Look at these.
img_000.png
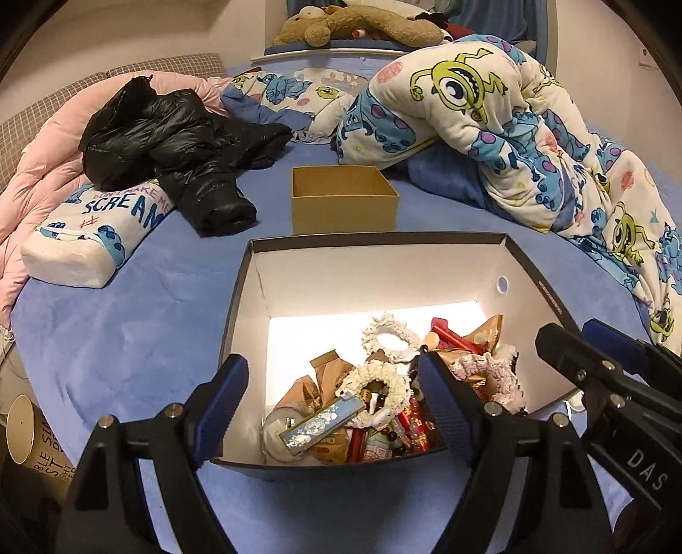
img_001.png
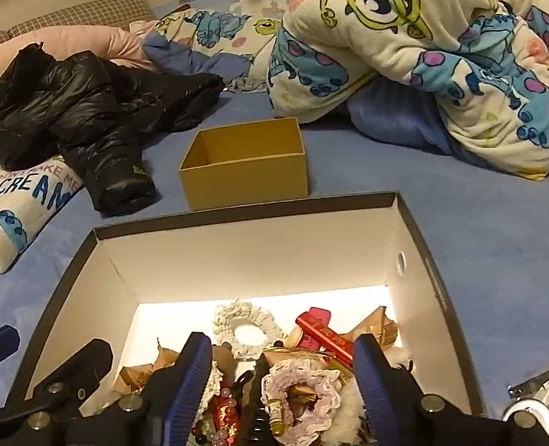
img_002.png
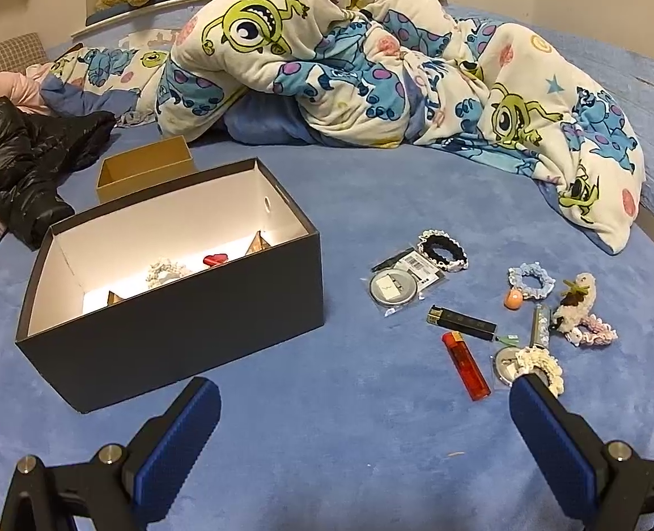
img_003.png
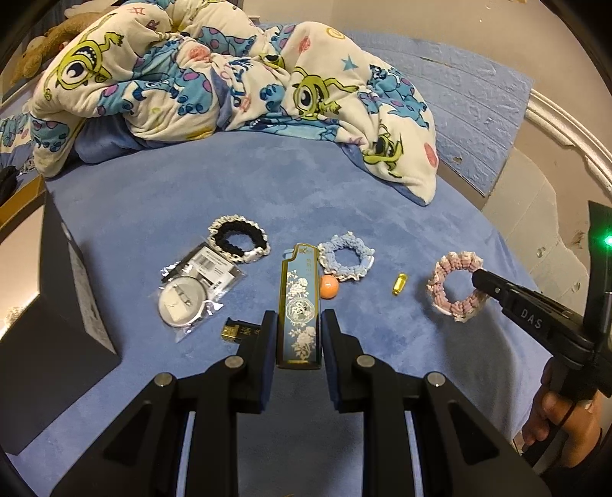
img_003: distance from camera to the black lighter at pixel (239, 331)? 199 mm
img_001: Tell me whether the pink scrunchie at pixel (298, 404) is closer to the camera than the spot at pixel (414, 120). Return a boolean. True
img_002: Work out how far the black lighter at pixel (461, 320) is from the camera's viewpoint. 358 mm
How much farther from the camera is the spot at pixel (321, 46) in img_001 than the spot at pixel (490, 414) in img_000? 491 mm
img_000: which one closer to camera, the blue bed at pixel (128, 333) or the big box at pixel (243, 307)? The big box
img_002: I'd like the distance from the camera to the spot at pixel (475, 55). 738 mm
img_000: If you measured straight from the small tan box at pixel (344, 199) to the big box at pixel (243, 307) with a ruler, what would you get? 293 mm
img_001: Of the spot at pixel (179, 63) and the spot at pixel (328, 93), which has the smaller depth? The spot at pixel (328, 93)
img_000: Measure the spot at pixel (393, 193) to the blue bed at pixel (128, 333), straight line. 515 mm
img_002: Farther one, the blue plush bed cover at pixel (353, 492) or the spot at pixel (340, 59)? The spot at pixel (340, 59)
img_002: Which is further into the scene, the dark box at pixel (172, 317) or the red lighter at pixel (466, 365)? The red lighter
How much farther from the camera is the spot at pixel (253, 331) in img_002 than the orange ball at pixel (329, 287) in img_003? 103 mm
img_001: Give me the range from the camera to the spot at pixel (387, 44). 464 mm
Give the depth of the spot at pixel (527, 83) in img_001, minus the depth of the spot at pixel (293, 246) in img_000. 168 mm
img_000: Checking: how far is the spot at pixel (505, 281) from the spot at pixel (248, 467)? 331 mm
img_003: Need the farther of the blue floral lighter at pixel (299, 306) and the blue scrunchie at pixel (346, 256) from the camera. The blue scrunchie
